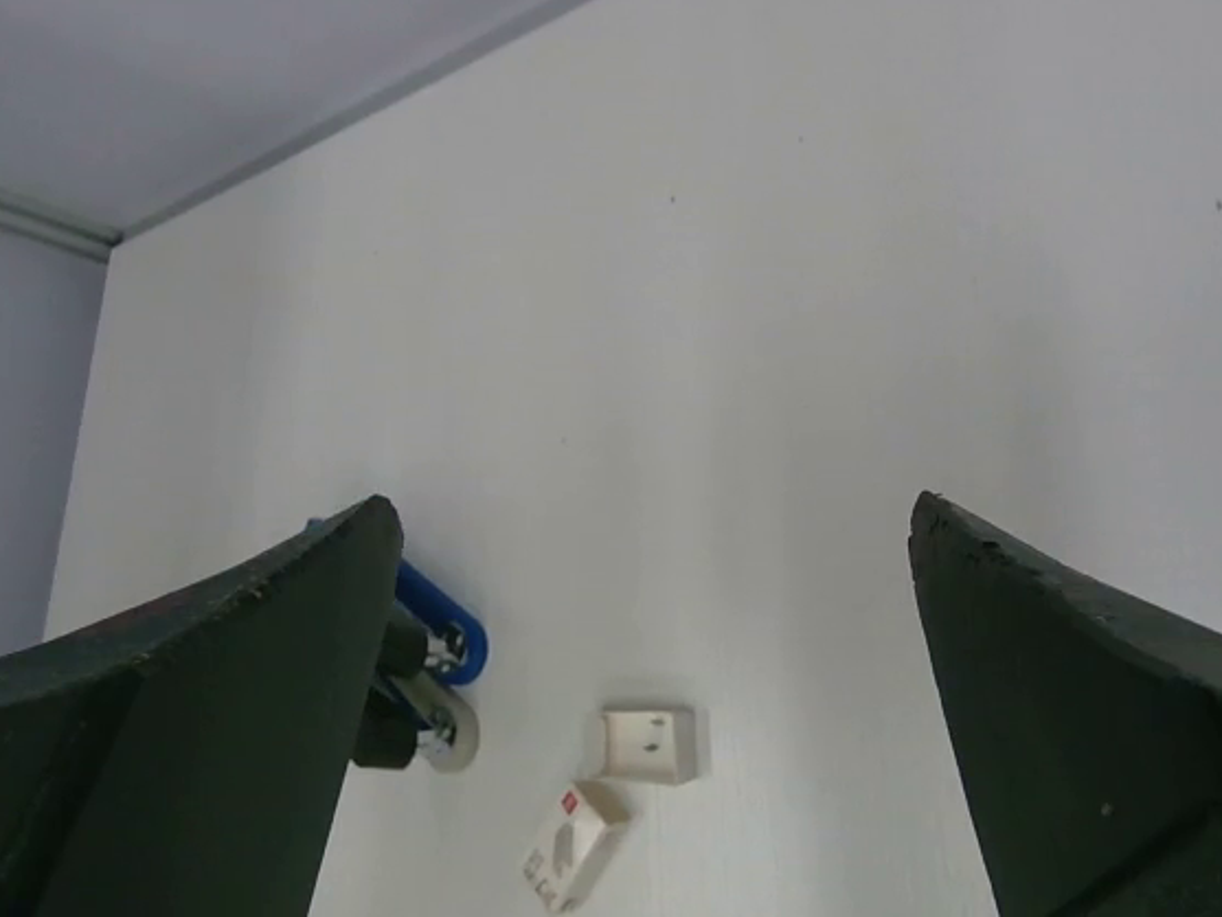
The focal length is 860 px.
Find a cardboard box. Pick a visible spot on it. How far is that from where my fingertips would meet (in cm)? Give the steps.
Where the fingertips would meet: pixel (653, 514), depth ~ 14.9 cm
Cardboard box: pixel (584, 823), depth ~ 39.2 cm
Ahead = object depth - fingertip depth = 39.2 - 14.9 = 24.3 cm
Right of the fingertips ~ -3.8 cm
Down from the fingertips ~ 17.5 cm
Distance = sqrt(ahead**2 + right**2 + down**2) = sqrt(24.3**2 + (-3.8)**2 + 17.5**2) = 30.2 cm
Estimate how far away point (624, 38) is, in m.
0.53
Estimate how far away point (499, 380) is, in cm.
51.4
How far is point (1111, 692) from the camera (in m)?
0.08
